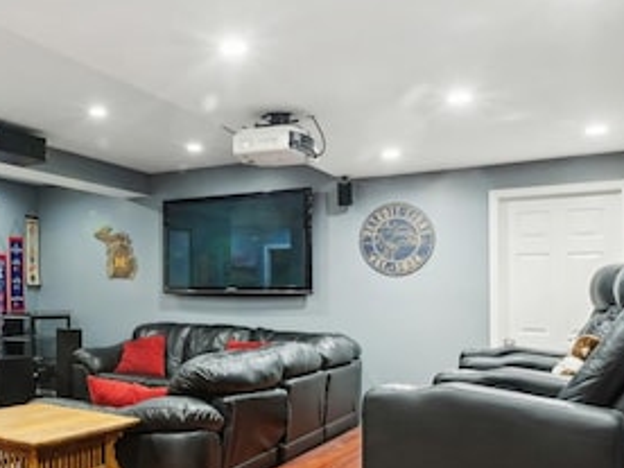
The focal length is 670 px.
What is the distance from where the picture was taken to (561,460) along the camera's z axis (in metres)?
2.18

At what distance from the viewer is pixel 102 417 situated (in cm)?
257

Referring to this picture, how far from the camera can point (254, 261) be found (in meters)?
6.62

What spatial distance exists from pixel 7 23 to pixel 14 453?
6.26 feet

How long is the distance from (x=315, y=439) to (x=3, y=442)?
2480 millimetres

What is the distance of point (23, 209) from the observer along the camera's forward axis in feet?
23.3

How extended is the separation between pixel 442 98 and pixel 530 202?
85.3 inches

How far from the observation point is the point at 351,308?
253 inches

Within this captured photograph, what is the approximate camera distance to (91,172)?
6.10m

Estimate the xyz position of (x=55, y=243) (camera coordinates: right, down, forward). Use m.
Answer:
(-2.94, 0.08, 7.33)

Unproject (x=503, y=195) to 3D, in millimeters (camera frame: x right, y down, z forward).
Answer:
(1508, -283, 6208)

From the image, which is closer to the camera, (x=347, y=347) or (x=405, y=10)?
(x=405, y=10)

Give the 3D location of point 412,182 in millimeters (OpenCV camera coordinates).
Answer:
(827, -434, 6464)

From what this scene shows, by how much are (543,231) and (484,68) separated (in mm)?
2558

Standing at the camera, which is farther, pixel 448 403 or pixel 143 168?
pixel 143 168

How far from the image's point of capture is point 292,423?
3.83 metres

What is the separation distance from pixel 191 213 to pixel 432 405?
4826 millimetres

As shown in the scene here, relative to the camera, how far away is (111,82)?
388 centimetres

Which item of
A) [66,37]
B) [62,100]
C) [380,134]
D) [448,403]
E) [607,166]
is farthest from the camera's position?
[607,166]

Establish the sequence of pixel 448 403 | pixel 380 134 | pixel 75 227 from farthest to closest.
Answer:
pixel 75 227, pixel 380 134, pixel 448 403

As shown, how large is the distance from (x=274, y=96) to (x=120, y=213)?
11.5 feet

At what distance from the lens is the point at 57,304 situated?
7.32m

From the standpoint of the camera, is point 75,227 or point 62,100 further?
point 75,227
